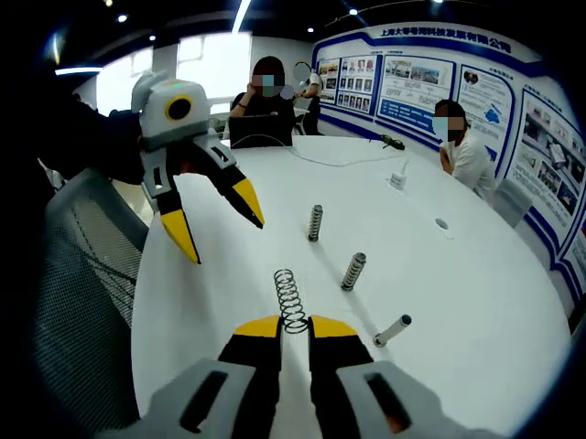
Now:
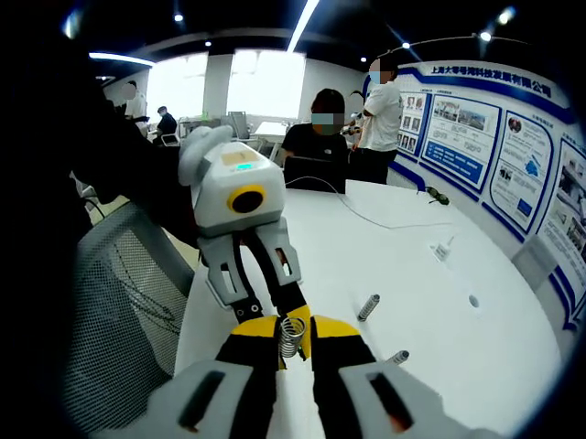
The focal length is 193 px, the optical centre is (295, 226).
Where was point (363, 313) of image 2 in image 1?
[312, 231]
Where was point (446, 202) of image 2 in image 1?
[401, 147]
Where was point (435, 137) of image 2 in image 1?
[388, 95]
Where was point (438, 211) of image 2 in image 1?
[392, 153]
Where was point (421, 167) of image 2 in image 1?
[377, 125]
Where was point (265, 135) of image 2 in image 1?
[215, 114]
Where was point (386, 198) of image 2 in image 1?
[336, 146]
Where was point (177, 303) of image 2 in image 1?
[132, 259]
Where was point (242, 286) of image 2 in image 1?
[166, 184]
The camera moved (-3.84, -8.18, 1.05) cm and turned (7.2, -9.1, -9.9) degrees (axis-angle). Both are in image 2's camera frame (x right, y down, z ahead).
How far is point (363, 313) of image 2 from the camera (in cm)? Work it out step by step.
Match in image 1: (312, 231)
Lens distortion: too large to triangulate
Depth by eye ~ 25.5 cm
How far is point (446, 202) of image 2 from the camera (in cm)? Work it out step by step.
Match in image 1: (401, 147)
Lens distortion: too large to triangulate
Depth by eye ~ 79.7 cm
